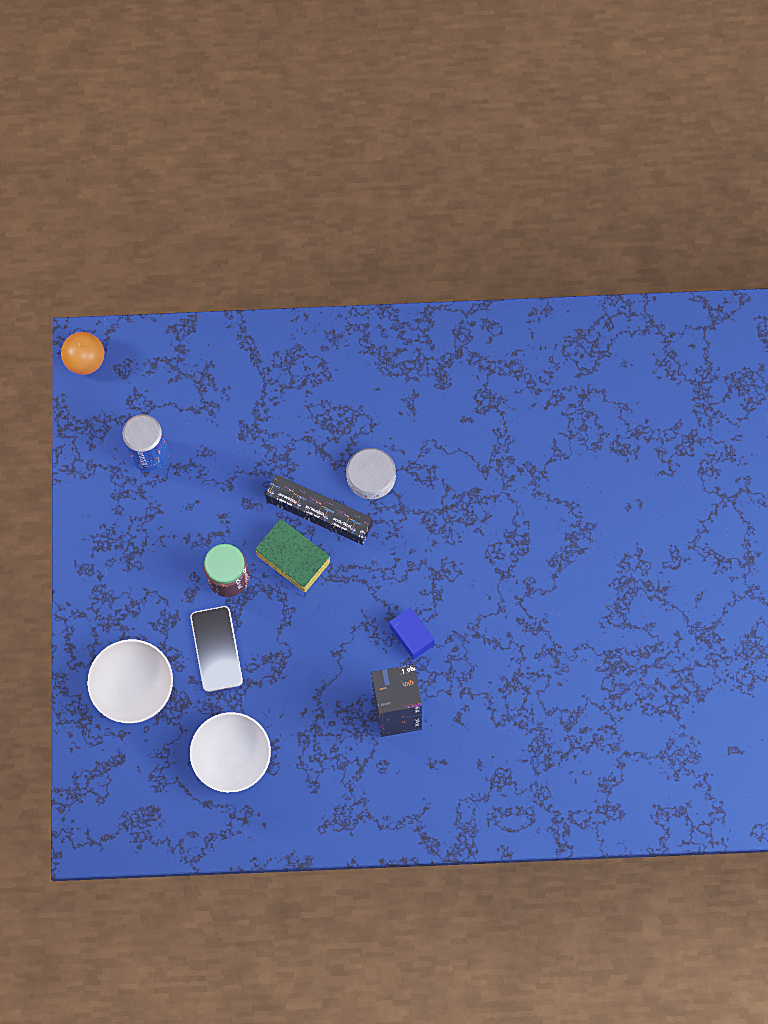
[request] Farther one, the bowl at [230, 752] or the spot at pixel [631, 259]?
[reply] the spot at pixel [631, 259]
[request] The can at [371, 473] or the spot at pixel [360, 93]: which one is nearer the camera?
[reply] the can at [371, 473]
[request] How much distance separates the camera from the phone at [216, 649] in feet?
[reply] 12.8 ft
